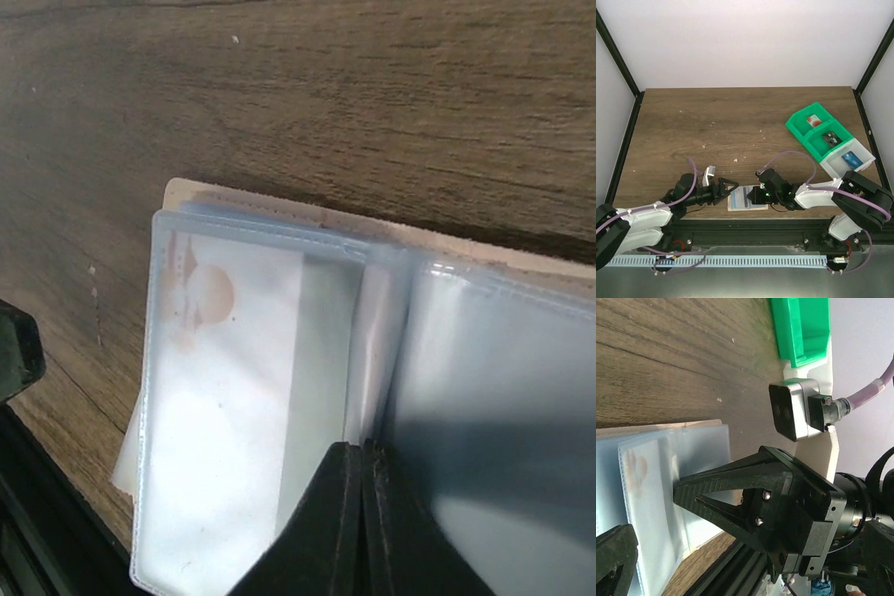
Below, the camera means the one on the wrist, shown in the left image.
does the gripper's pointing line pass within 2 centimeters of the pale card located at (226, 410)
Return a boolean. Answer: False
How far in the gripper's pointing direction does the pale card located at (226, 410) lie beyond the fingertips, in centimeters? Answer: 1.4
